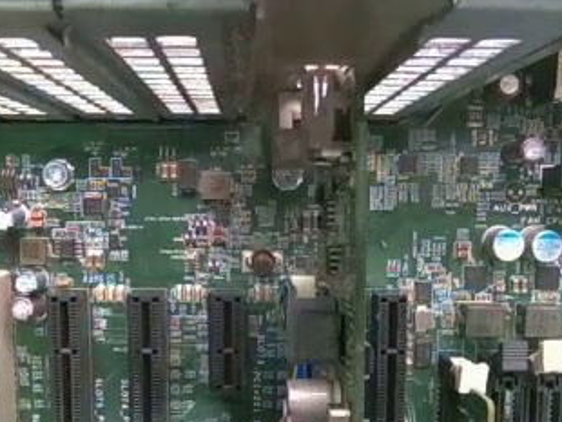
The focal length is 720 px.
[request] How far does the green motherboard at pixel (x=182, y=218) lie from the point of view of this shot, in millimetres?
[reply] Its depth is about 184 mm.
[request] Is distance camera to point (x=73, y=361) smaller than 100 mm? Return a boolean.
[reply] False
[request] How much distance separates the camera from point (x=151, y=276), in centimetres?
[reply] Estimated at 18 cm.
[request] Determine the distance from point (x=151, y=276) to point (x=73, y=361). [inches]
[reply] I'd say 1 in.
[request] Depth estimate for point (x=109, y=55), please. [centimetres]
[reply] About 10 cm.
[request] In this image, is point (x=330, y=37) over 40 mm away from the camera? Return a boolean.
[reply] True
